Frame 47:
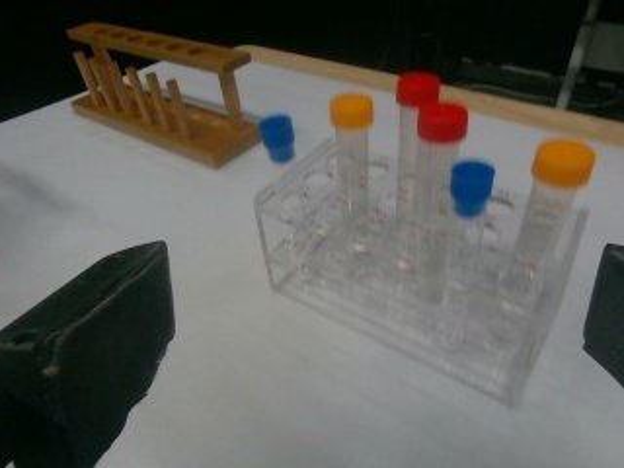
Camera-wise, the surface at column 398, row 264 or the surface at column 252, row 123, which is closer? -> surface at column 398, row 264
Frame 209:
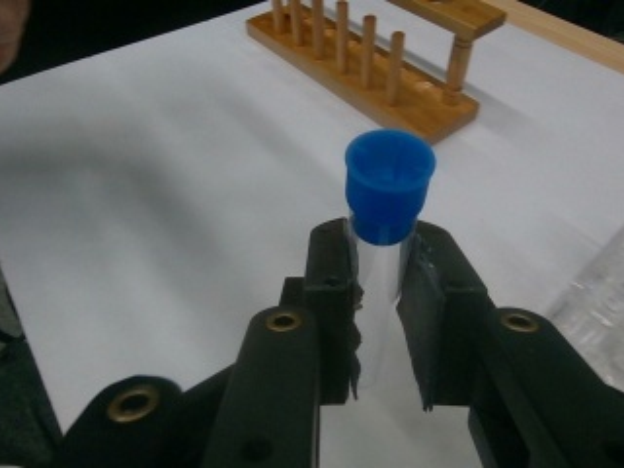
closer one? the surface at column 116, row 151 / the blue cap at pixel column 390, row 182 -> blue cap at pixel column 390, row 182
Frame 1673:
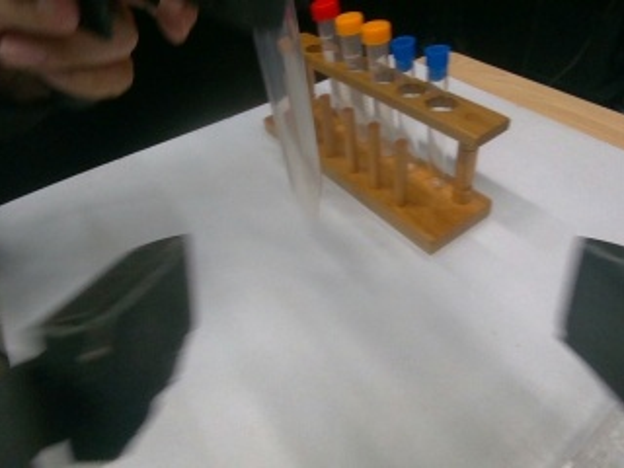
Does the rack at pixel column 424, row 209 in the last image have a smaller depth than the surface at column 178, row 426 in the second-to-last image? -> no
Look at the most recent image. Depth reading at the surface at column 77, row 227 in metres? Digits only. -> 0.377
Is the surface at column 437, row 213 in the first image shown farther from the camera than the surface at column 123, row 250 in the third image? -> no
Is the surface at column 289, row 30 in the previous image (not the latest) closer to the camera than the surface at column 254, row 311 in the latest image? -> no
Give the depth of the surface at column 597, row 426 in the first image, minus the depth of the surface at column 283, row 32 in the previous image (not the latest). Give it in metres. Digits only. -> -0.212
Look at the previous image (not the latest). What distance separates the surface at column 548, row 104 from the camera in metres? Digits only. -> 0.350
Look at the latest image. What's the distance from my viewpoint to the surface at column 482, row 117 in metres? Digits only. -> 0.274
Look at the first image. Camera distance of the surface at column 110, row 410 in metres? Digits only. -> 0.068
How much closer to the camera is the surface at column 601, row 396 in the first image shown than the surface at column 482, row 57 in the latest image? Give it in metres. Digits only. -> 1.232
